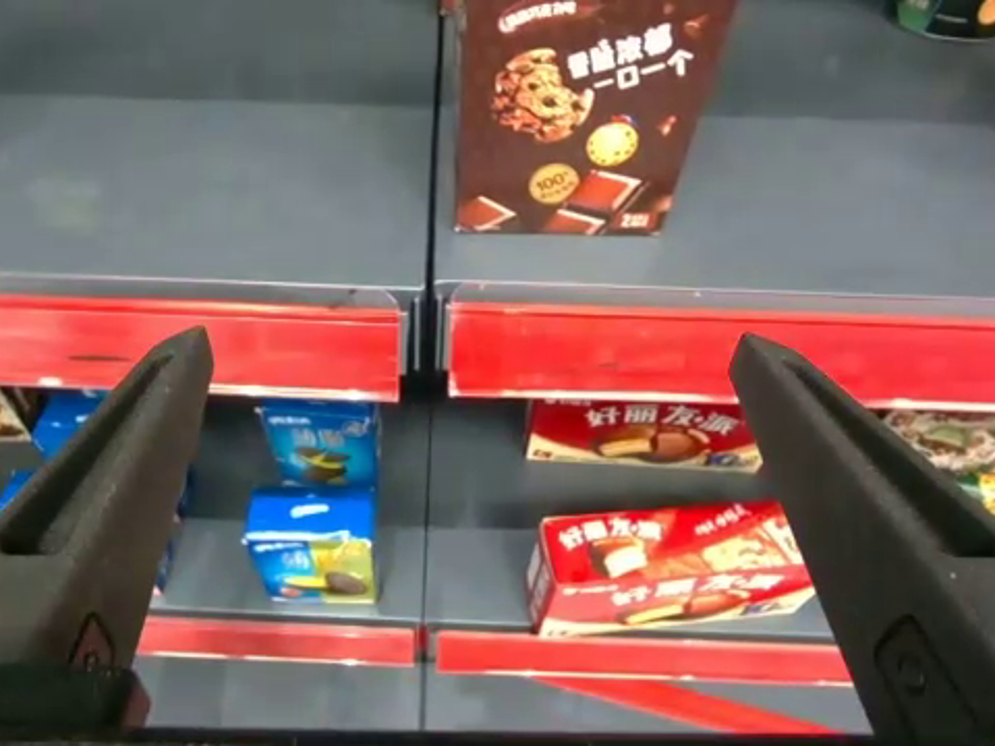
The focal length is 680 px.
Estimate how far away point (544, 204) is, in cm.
29.8
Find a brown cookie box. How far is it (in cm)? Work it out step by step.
Position in the image: (585, 71)
Endpoints: (461, 118), (697, 118)
Size in pixels = 697 - 461 = 236 px
Real size: about 9.5 cm
Depth = focal length * real size / size in pixels = 680 * 9.5 / 236 = 27.4 cm
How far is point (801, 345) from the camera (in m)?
0.292
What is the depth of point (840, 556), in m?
0.092
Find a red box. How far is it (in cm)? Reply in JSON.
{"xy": [672, 566], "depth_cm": 52.7}
